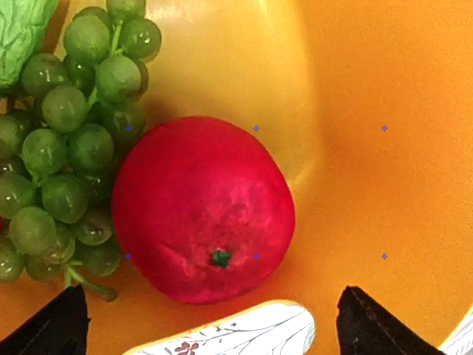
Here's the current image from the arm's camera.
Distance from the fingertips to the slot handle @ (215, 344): 131 millimetres.
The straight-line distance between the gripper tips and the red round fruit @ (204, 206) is 32 millimetres.
